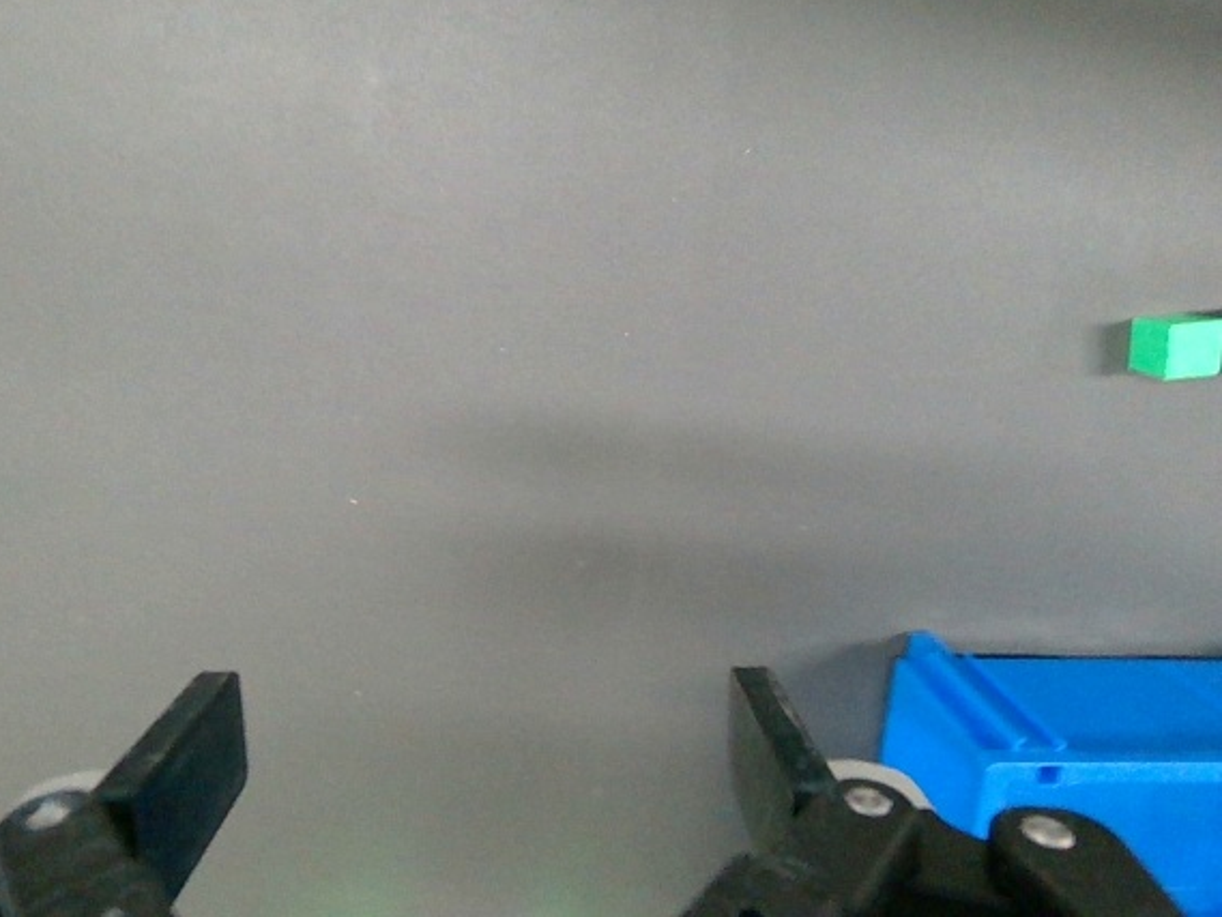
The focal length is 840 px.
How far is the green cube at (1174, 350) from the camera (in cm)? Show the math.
Real size ≈ 4.1 cm
Edge pixels: (1174, 314), (1174, 379)
Apparent size = 379 - 314 = 65 px
Depth = focal length × real size / apparent size = 840 × 4.1 / 65 = 53.0 cm
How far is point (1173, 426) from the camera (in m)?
0.570
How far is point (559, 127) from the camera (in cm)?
50.5
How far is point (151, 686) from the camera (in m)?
0.582
